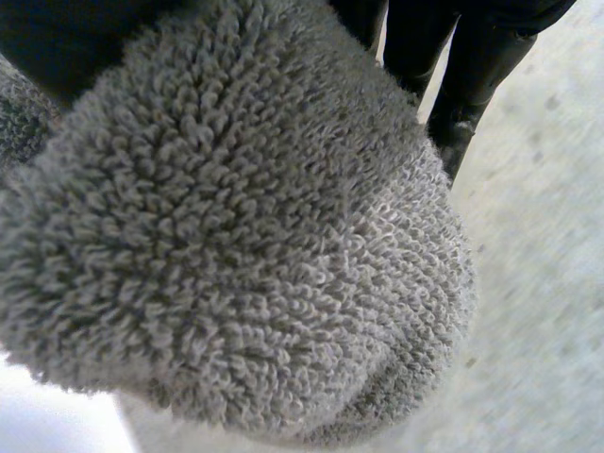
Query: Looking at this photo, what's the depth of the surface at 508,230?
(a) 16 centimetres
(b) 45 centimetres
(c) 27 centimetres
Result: b
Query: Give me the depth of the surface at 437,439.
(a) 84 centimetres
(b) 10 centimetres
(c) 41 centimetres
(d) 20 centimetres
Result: c
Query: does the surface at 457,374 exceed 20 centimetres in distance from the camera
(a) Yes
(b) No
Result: a
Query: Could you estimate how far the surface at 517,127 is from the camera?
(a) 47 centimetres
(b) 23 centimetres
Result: a
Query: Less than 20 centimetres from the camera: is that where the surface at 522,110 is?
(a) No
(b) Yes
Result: a
